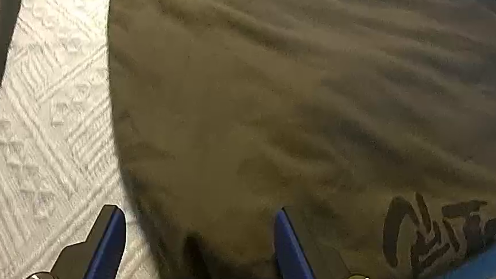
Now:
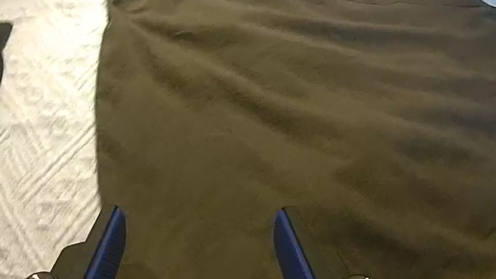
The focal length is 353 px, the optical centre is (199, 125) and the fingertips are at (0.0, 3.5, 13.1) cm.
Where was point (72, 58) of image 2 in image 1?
out of view
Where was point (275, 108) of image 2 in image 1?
[268, 34]
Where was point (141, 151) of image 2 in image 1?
[149, 62]
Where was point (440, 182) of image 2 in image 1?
[419, 106]
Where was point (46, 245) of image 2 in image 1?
[59, 137]
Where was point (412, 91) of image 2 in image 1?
[390, 35]
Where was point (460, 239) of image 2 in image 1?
[442, 155]
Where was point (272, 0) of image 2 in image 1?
out of view
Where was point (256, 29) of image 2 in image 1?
out of view
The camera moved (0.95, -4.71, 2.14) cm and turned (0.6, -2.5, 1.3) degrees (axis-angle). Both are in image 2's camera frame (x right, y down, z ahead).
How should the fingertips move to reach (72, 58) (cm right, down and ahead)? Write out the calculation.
Match in image 1: out of view, so can't triangulate
Depth by eye ≈ 22.7 cm
Right of the camera ≈ -8.6 cm
Down from the camera ≈ -4.6 cm
From the fingertips = (right, down, depth) − fingertips = (-8.6, -4.6, 22.7) − (0.0, 3.5, 13.1) = (-8.6, -8.1, 9.6) cm
Would closing now pinch that exact spot? no
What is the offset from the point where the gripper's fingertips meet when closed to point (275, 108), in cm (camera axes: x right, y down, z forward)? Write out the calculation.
Match in image 1: (268, 34)
Lens distortion: small
Without the rotation = (268, 34) rotated by (-0.6, 2.5, -1.3) degrees = (282, 35)
Shift in y = 35 − 108 = -73 px
Pixels from centre = 35 − 125 = -90 px
Depth = (focal length × move down − pixels from centre × move ahead) / shift = (353 × (-4.71) − (-90) × 2.14) / (-73) = (-1662.63 − (-192.6)) / (-73) = -1470.03 / (-73) = 20.1 cm
Right of the camera = (x − centre x) × depth / focal length = (275 − 199) × 20.1 / 353 = 4.3 cm
Down from the camera = (y − centre y) × depth / focal length = (108 − 125) × 20.1 / 353 = -1.0 cm
From the fingertips = (right, down, depth) − fingertips = (4.3, -1.0, 20.1) − (0.0, 3.5, 13.1) = (4.3, -4.5, 7.0) cm
Would closing now pinch that exact spot? no
